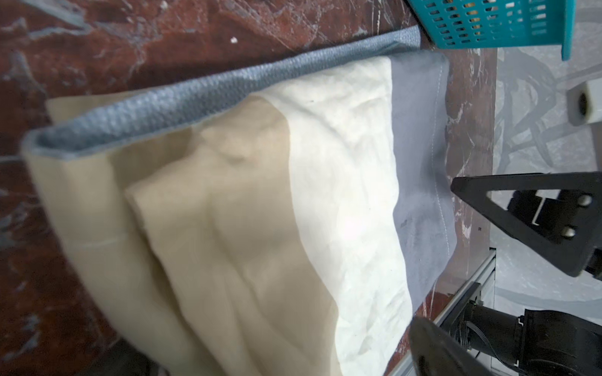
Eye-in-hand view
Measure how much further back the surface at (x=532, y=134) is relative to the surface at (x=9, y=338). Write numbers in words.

Five hundred forty-seven millimetres.

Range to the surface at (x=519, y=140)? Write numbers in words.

Six hundred twenty-seven millimetres.

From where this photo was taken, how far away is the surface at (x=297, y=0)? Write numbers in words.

One hundred forty-two millimetres.

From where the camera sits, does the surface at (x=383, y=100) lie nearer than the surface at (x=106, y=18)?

No.

